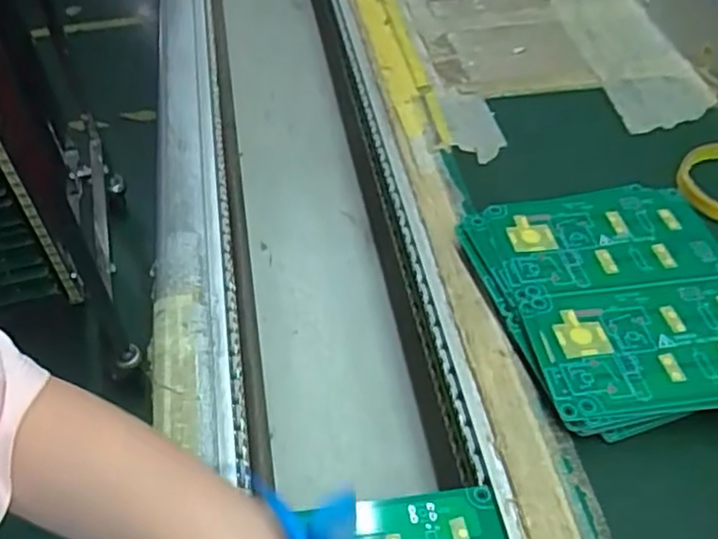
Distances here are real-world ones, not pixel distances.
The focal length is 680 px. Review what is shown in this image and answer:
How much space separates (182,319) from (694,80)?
18.82 inches

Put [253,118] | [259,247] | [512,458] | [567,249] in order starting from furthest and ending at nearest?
[253,118]
[259,247]
[567,249]
[512,458]

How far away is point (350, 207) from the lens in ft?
2.310

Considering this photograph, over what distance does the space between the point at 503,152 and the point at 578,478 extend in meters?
0.287

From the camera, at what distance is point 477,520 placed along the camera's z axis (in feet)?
1.162

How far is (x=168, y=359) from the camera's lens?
1.370 ft

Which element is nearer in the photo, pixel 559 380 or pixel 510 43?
pixel 559 380

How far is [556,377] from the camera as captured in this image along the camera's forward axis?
38.2 centimetres

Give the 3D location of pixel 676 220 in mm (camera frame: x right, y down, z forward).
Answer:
(205, -28, 475)

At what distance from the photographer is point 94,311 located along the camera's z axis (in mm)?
1173

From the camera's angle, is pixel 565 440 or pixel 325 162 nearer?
pixel 565 440

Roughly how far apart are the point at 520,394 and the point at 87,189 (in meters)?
1.358

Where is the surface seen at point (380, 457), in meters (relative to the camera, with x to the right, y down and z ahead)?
(0.016, 0.153, 0.536)

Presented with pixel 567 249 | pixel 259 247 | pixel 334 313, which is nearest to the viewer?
pixel 567 249

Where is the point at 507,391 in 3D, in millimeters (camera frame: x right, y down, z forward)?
(85, 73, 401)

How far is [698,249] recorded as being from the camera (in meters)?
0.458

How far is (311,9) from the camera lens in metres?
1.061

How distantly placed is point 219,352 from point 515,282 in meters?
0.190

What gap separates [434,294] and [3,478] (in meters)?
0.287

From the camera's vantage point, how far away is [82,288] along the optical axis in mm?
1142

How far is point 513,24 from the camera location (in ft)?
2.350

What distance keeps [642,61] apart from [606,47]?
0.035 metres

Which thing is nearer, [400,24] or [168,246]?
[168,246]
